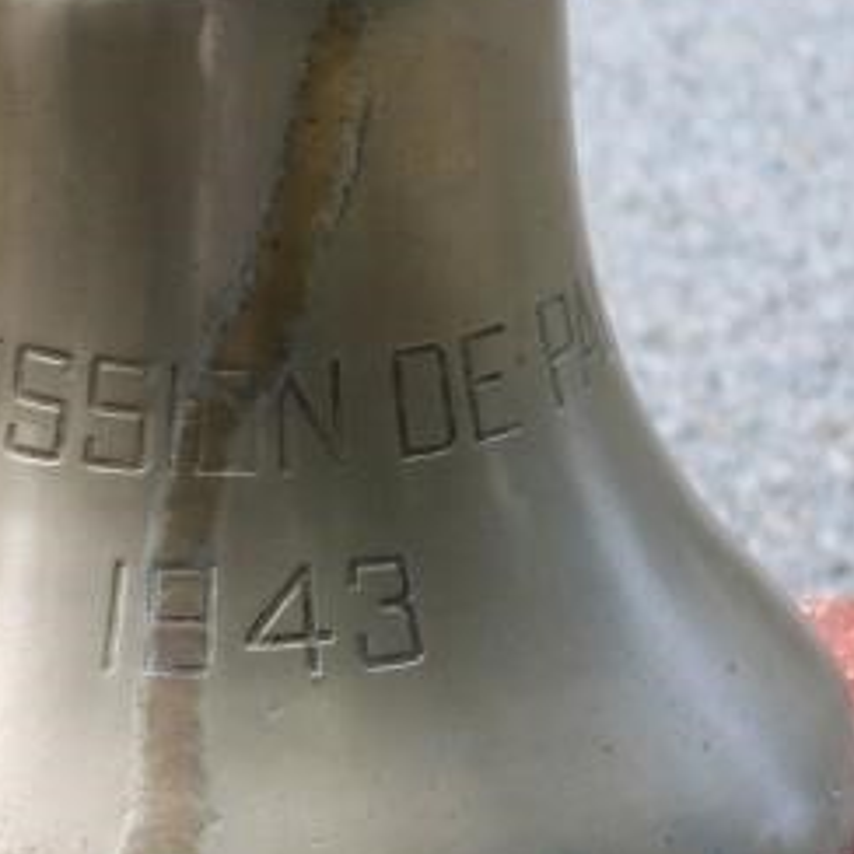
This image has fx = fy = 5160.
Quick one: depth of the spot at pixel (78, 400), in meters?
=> 1.61 m
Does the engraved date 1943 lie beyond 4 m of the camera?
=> Nope
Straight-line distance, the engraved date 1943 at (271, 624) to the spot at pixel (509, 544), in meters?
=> 0.08 m
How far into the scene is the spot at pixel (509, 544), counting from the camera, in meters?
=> 1.62 m
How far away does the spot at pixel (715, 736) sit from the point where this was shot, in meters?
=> 1.62 m
